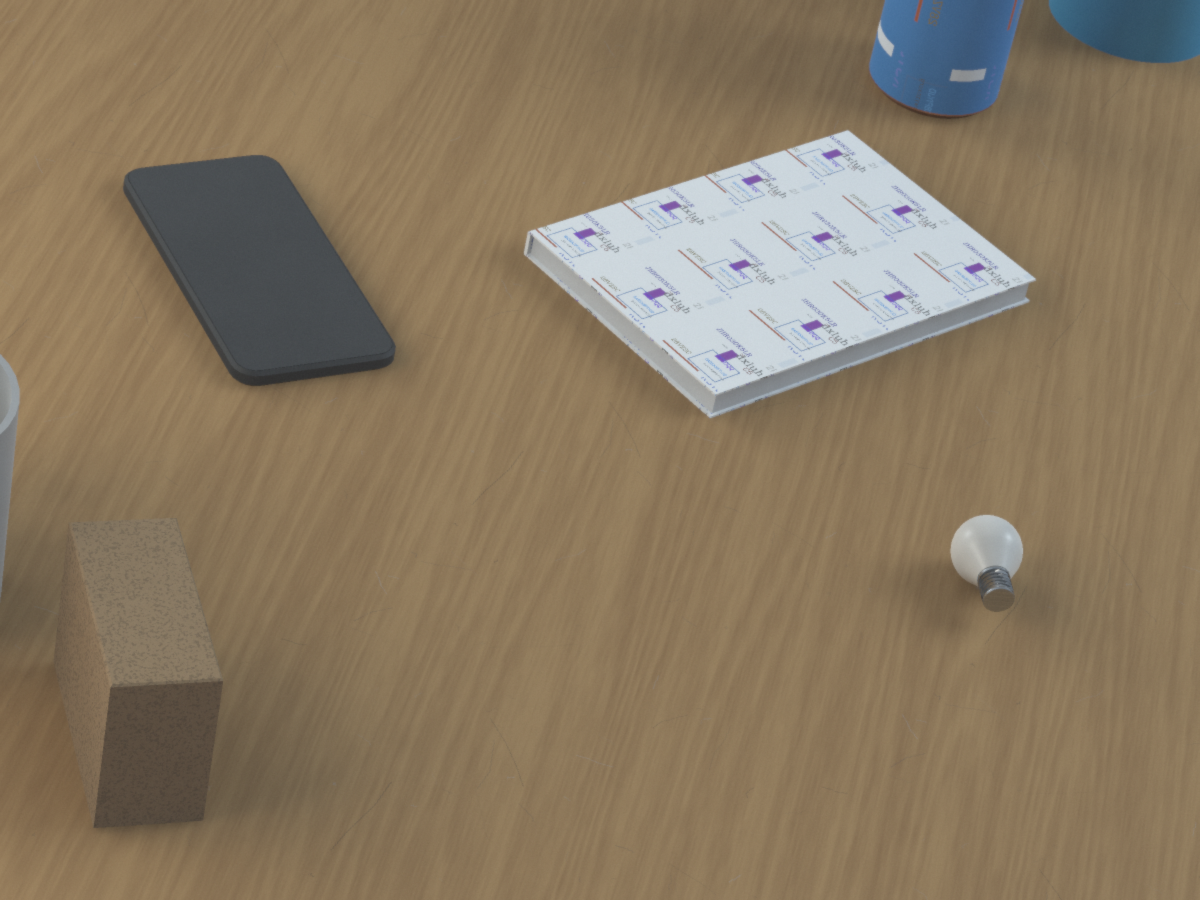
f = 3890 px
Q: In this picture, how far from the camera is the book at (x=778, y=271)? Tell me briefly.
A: About 5.8 ft.
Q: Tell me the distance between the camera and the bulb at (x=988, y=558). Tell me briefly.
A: About 5.3 ft from the camera.
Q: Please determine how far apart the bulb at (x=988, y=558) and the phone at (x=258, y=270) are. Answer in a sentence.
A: That's roughly 1.1 ft.
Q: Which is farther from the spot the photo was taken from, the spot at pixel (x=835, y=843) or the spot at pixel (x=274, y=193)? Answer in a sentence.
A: The spot at pixel (x=274, y=193), it's more distant.
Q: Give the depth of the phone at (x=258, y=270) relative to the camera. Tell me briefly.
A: Estimated at 5.6 ft.
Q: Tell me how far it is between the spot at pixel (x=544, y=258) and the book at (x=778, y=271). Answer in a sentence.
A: I get 0.4 ft.
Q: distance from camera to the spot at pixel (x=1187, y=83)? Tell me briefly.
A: Maybe 6.5 ft.
